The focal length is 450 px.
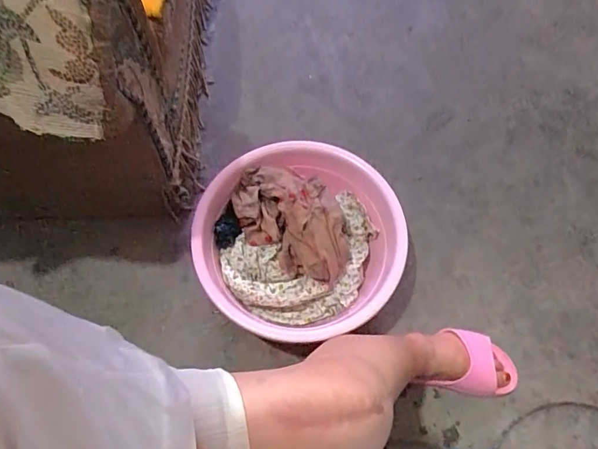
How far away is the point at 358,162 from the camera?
80.0 centimetres

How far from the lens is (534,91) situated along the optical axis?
1.06m

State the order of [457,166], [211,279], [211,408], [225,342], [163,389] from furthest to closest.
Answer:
1. [457,166]
2. [225,342]
3. [211,279]
4. [211,408]
5. [163,389]

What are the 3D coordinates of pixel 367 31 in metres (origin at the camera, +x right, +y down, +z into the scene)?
(0.147, -0.418, 0.988)

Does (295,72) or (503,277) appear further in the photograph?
(295,72)

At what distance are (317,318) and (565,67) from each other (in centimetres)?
87.0

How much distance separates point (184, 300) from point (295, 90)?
1.733ft

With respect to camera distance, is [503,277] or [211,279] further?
[503,277]

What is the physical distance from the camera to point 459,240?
0.90m

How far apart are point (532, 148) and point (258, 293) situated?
26.22 inches

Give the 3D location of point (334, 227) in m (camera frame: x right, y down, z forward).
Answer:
(0.058, 0.005, 0.739)

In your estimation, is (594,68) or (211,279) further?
(594,68)

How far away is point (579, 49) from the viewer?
1.13 m

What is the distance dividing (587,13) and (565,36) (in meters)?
0.12

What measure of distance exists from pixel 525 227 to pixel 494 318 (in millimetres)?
203

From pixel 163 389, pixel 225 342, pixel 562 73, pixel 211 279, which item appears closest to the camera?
pixel 163 389

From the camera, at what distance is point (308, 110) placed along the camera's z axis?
1023 millimetres

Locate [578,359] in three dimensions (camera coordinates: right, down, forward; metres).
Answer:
(0.494, 0.238, 0.812)

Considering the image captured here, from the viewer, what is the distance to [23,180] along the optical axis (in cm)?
53.6

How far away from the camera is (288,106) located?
3.425 feet

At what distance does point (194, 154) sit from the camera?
2.922ft

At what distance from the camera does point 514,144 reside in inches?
38.67

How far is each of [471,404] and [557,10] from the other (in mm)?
1021
